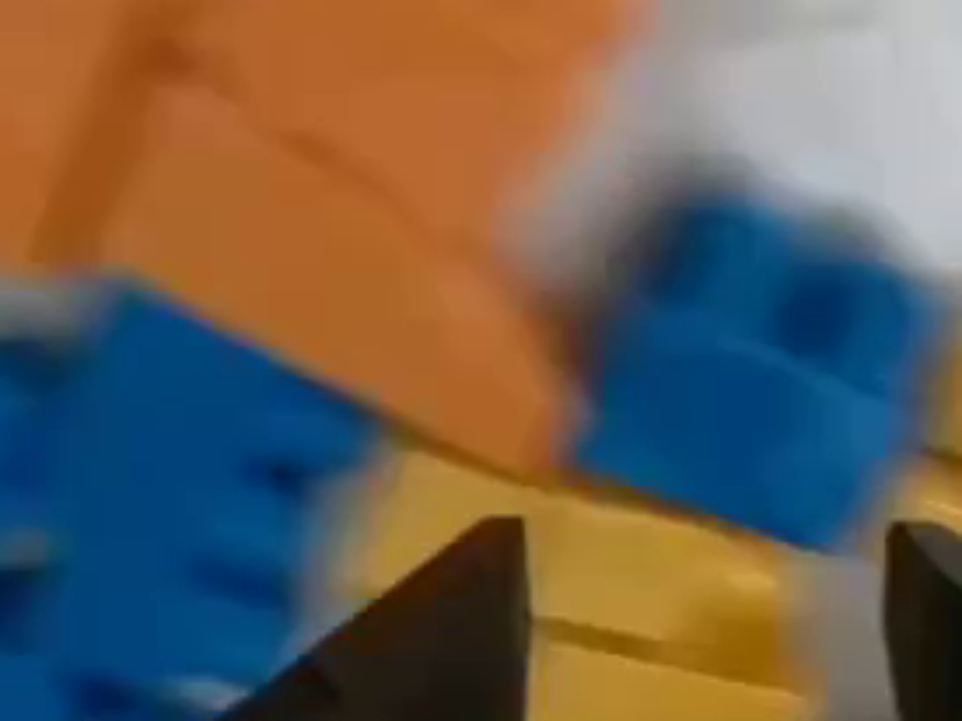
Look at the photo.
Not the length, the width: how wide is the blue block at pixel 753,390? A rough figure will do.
Probably around 3 inches.
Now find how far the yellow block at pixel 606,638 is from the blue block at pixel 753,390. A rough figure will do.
approx 3 inches
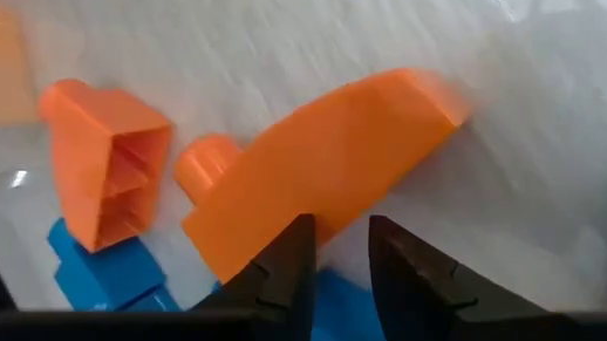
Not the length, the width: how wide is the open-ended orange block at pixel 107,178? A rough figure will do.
Probably around 2 inches.
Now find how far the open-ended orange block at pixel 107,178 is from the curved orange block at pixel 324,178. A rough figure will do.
approx 5 inches
